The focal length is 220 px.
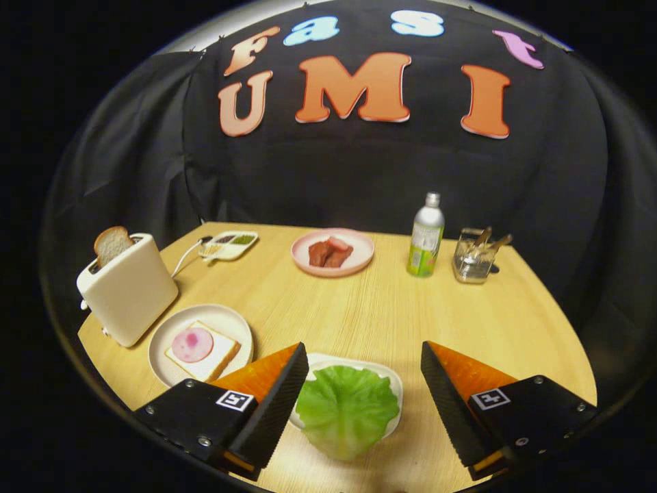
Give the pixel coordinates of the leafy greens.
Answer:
[345, 409]

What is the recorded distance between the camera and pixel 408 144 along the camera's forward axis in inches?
21.92

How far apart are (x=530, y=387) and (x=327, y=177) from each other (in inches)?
29.57

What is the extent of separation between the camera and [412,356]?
254 millimetres

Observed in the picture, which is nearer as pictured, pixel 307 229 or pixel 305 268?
pixel 305 268

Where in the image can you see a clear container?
(473, 263)

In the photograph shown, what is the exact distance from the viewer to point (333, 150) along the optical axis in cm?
65.6

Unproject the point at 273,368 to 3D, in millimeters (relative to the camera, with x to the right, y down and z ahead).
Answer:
(-34, 77, 106)

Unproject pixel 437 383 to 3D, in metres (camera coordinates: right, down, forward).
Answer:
(0.056, 0.086, 0.090)

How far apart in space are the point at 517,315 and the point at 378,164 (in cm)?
58.1

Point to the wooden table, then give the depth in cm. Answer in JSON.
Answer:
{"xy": [367, 308], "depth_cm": 35.4}

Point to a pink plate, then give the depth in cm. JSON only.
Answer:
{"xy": [357, 263], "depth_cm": 46.2}

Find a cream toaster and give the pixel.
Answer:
(129, 291)

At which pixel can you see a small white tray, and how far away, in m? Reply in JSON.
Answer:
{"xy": [393, 383], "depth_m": 0.213}

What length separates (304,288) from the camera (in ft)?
1.379

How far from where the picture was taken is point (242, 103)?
67.9 centimetres

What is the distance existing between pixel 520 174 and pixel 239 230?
92.8 cm

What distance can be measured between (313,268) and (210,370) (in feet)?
0.957

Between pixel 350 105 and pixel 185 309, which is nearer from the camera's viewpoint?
pixel 185 309

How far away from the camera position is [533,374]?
0.521 ft

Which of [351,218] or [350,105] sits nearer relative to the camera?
[350,105]

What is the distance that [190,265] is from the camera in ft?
1.774

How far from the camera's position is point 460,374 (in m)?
0.081
